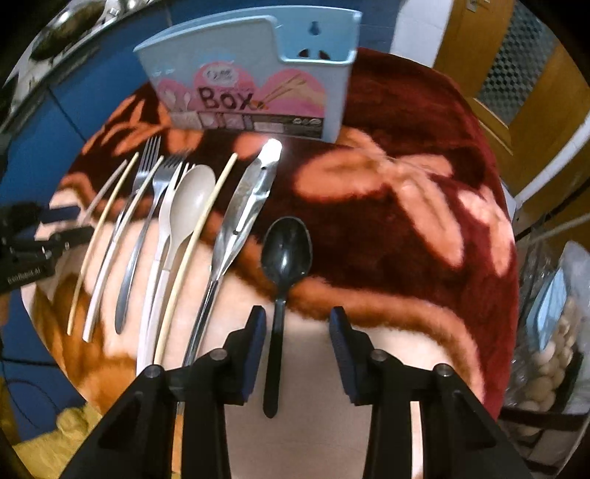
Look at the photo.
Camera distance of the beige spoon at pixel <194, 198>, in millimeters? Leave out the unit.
147
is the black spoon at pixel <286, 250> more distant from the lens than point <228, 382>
yes
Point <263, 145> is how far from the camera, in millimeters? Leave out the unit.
174
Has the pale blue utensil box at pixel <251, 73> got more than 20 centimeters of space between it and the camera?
no
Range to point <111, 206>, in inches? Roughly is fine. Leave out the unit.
6
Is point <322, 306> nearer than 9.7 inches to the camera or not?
yes
